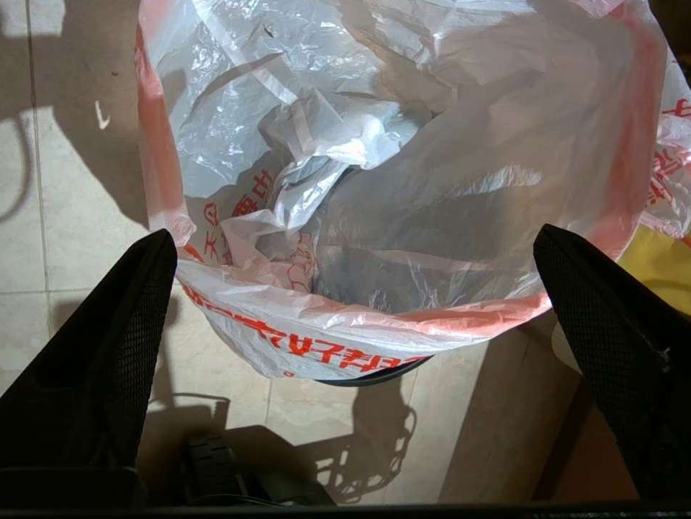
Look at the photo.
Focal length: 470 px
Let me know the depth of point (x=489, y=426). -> About 43.3in
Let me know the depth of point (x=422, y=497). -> About 41.7in
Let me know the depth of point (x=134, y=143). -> About 20.5in
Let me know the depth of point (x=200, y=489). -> About 23.7in
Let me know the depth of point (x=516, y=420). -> About 45.2in
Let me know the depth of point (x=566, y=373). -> About 46.4in
